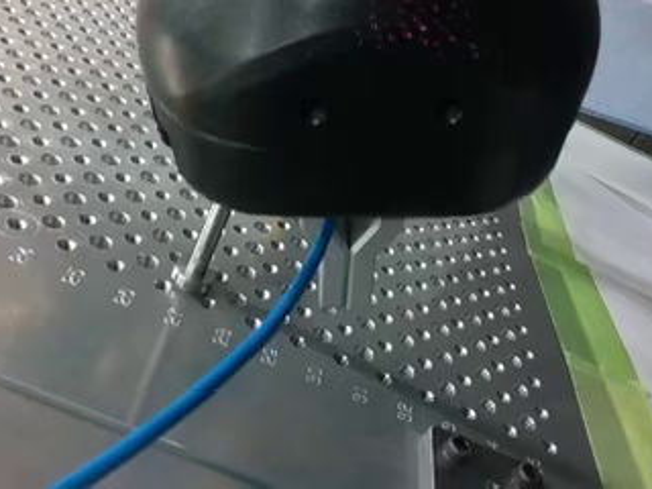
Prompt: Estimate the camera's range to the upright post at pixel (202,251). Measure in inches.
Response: 9.6 inches

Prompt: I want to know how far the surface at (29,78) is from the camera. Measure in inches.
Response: 12.8 inches

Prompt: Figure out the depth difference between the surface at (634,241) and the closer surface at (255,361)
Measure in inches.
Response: 12.5 inches

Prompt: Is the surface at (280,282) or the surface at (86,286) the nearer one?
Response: The surface at (86,286)

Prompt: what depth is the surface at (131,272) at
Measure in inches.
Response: 9.6 inches

